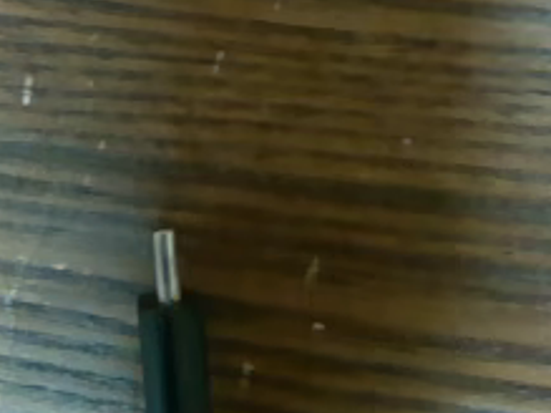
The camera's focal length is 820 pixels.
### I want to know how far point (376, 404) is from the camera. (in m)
About 0.094 m from the camera.

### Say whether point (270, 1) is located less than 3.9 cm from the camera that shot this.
nope

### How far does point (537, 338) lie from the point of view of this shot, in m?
Approximately 0.090 m.

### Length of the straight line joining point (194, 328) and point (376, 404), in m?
It's about 0.023 m.

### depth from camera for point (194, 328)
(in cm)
It's about 8.8 cm away.

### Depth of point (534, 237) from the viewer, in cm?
The camera is 8.7 cm from point (534, 237).

